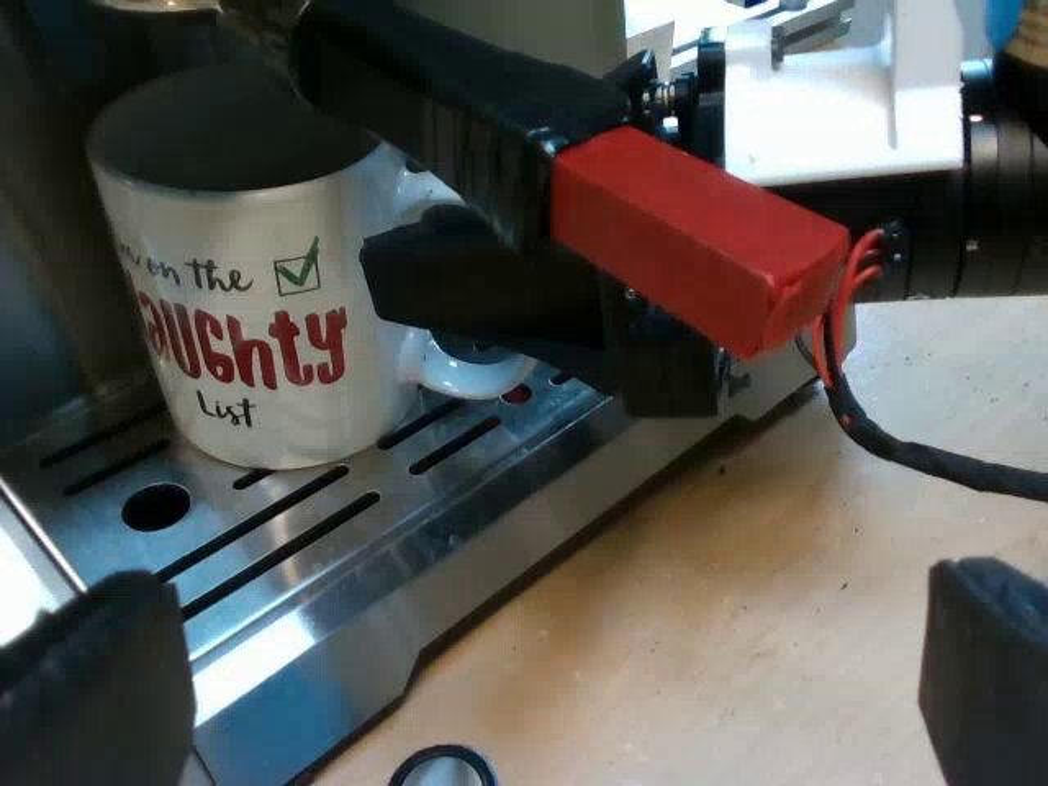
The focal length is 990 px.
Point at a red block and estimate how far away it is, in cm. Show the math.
Pixel: (688, 230)
Endpoints: (553, 178), (825, 307)
Size in pixels = √((825 - 553)² + (307 - 178)²) = 301 px
Real size ≈ 4.8 cm
Distance from the camera = focal length × real size / size in pixels = 990 × 4.8 / 301 = 15.8 cm
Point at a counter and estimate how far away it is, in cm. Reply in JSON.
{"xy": [737, 541], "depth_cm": 35.8}
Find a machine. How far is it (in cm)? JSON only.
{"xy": [41, 213], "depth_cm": 28.2}
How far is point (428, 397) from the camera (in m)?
0.329
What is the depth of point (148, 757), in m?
0.111
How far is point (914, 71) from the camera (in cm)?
22.1
